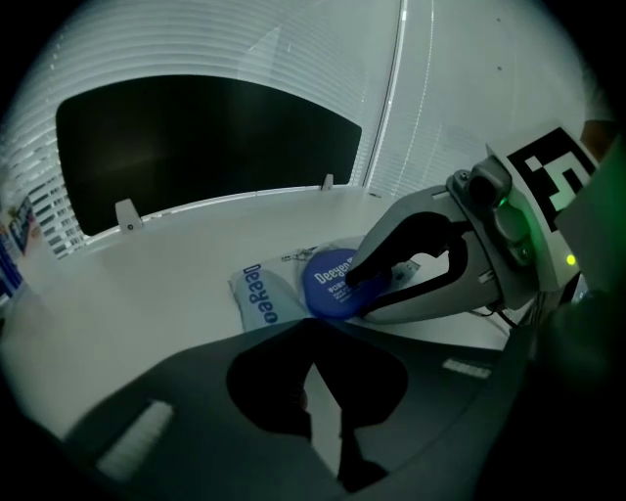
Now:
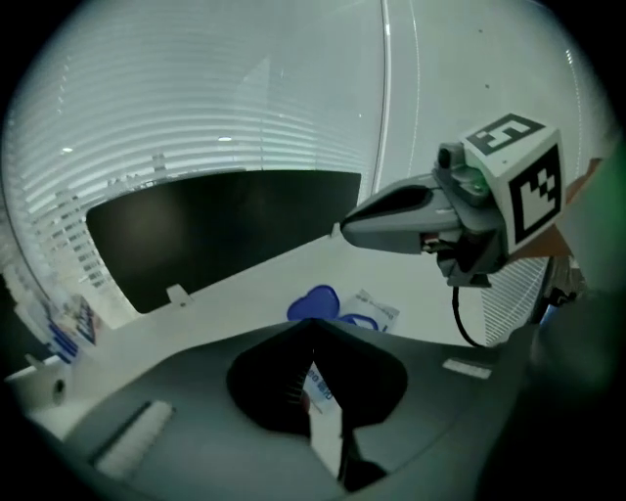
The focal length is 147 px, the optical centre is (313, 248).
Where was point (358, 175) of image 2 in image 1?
[359, 129]
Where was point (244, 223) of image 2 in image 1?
[220, 138]
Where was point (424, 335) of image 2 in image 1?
hidden
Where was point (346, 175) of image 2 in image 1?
[348, 124]
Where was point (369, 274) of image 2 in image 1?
[365, 222]
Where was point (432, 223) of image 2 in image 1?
moved
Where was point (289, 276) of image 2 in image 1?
[266, 210]
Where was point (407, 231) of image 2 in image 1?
moved
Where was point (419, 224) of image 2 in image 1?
moved
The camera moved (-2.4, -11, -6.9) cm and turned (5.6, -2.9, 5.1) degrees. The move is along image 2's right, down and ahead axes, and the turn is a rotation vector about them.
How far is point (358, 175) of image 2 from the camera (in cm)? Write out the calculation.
Same point in image 1: (359, 129)
Lens distortion: too large to triangulate
Depth by eye ~ 55.1 cm
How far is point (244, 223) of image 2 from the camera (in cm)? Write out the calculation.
Same point in image 1: (220, 138)
Lens distortion: too large to triangulate
Depth by eye ~ 29.9 cm
